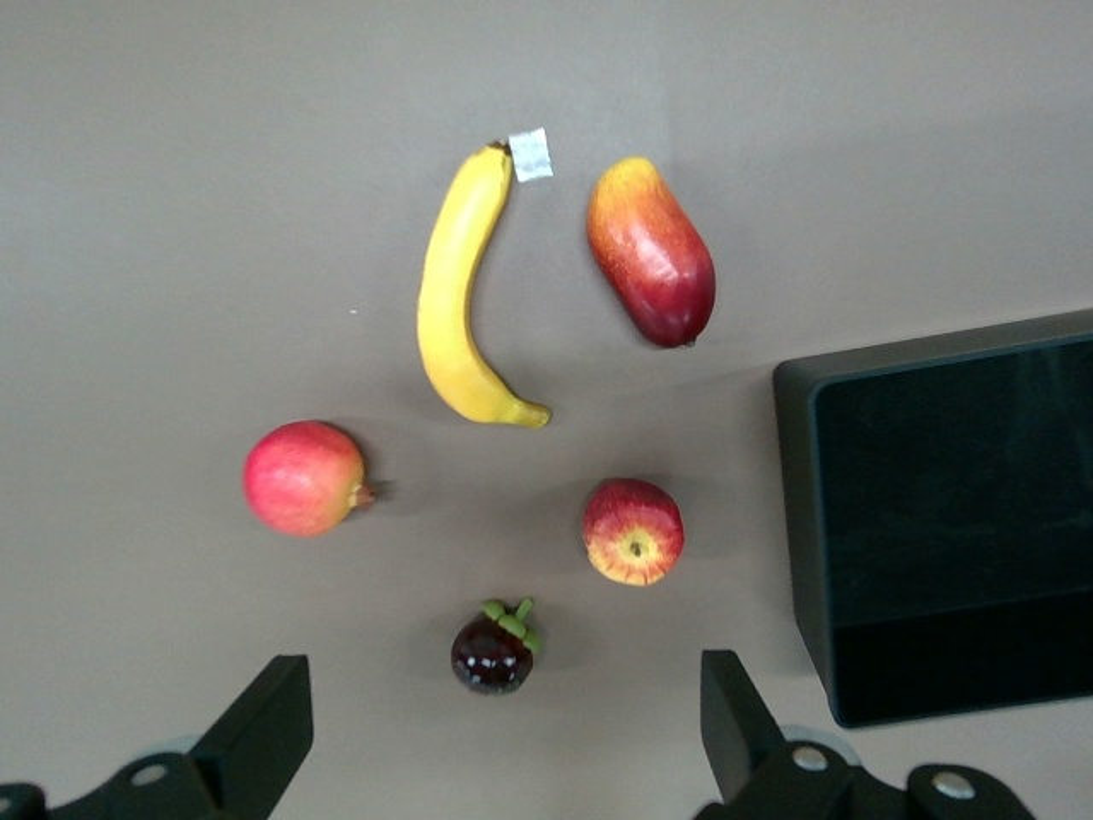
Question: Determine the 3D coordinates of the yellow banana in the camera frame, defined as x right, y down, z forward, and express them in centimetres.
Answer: (-6.0, -2.7, 44.2)

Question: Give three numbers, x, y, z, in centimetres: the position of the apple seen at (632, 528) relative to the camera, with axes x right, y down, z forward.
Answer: (5.3, 7.3, 43.8)

